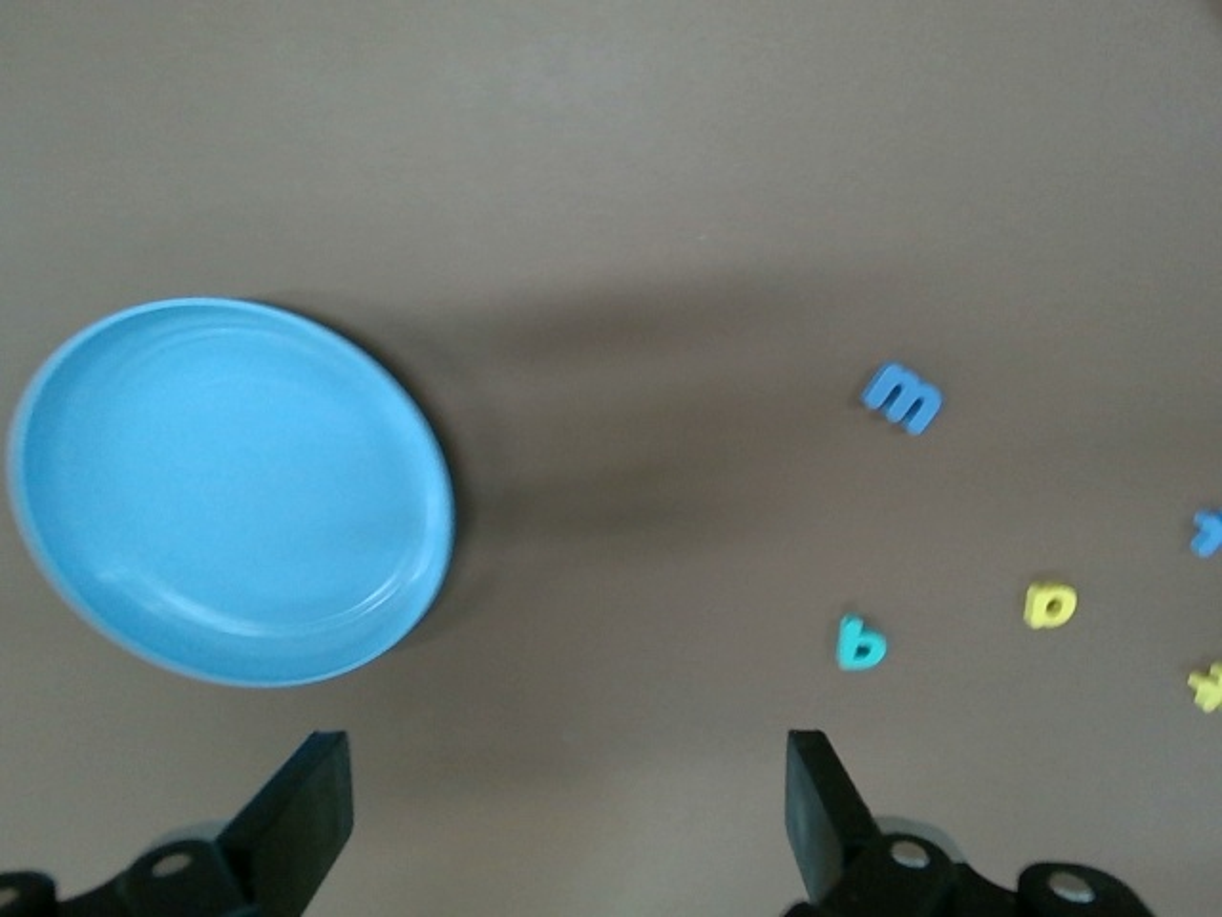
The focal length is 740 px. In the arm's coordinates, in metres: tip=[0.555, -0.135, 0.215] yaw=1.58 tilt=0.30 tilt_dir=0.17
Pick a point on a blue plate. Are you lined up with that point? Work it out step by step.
Blue plate: pixel (231, 488)
Where the gripper would land: (572, 427)
Gap right in the picture ≈ -0.169 m
Gap up in the picture ≈ -0.023 m
Picture right, in the arm's axes = (cos(yaw), sin(yaw)) = (cos(1.58), sin(1.58)) = (-0.009, 1.000)
Picture up, in the arm's axes = (-sin(yaw), cos(yaw)) = (-1.000, -0.009)
Move = gap right · picture right + gap up · picture up = -0.169 · (-0.009, 1.000) + (-0.023) · (-1.000, -0.009) = (0.025, -0.169) m
New position = tip + move = (0.555, -0.135) + (0.025, -0.169) = (0.580, -0.304) m
Distance to move = √(0.025² + (-0.169)²) = 0.171 m
Lined up (within 0.02 m)? 0.171 ≥ 0.02, so no
